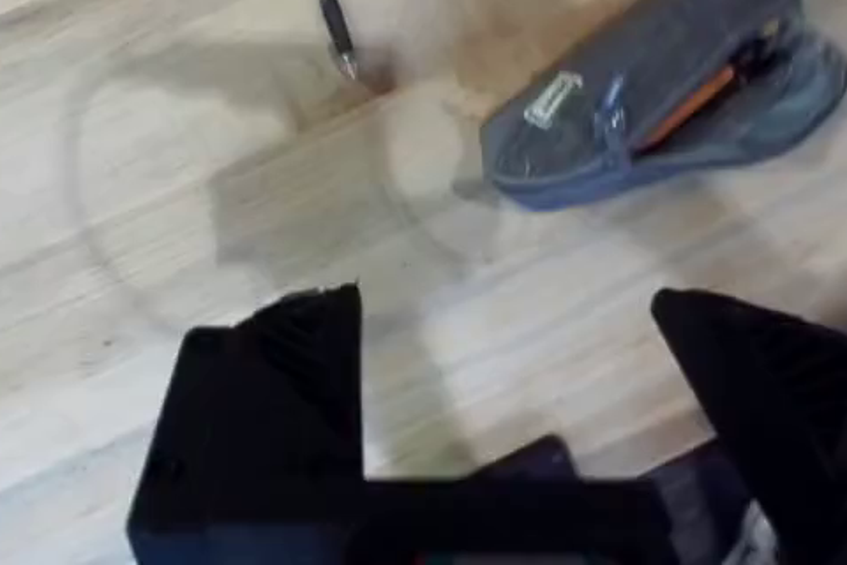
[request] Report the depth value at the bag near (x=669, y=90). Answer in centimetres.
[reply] 38.1 cm
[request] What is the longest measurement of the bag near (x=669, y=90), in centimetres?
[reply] 23.1 cm
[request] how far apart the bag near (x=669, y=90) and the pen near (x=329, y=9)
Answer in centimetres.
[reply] 21.4 cm
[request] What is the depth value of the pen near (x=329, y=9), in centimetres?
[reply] 41.1 cm
